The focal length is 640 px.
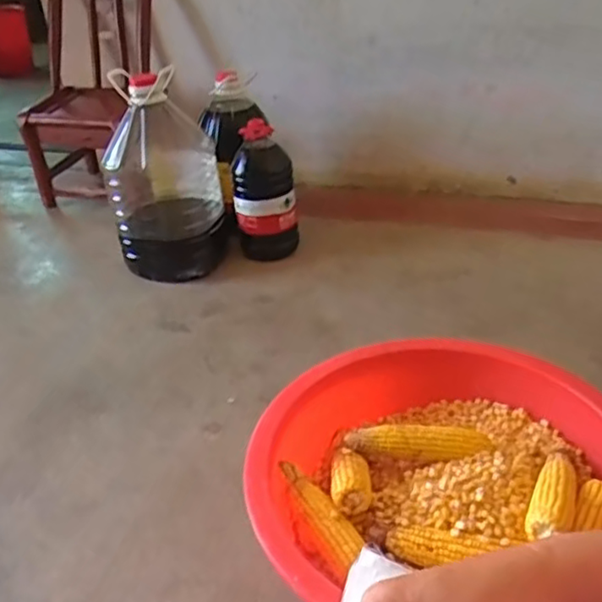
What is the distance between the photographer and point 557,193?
1785 mm

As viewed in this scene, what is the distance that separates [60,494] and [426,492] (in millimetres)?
573

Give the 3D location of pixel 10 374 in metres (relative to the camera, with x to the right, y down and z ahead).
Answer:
(-0.577, 0.147, 1.270)

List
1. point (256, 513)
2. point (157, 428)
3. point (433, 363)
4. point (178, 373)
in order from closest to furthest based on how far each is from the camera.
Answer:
point (256, 513), point (433, 363), point (157, 428), point (178, 373)

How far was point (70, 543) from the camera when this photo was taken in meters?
0.935

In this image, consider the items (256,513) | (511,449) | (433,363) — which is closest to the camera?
(256,513)

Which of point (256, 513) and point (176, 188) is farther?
point (176, 188)

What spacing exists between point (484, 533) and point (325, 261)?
33.79 inches

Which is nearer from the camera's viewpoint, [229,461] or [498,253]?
[229,461]

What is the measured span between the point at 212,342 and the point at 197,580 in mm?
570

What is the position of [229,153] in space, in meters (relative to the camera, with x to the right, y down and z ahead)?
(-0.172, -0.354, 1.536)

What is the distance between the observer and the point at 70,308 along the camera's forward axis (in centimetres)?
148.1

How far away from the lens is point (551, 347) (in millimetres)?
1298

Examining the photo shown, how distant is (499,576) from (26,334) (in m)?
1.292

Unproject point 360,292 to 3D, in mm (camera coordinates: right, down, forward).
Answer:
(130, -19, 1395)

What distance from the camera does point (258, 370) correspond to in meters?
1.297

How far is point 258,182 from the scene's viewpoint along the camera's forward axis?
1.518m

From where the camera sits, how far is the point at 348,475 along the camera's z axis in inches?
32.88

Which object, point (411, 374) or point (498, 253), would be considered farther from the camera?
point (498, 253)

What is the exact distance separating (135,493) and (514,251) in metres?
1.069

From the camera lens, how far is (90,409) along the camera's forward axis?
118.7cm

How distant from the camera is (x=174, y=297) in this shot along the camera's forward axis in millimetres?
1474

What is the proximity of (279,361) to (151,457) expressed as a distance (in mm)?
343
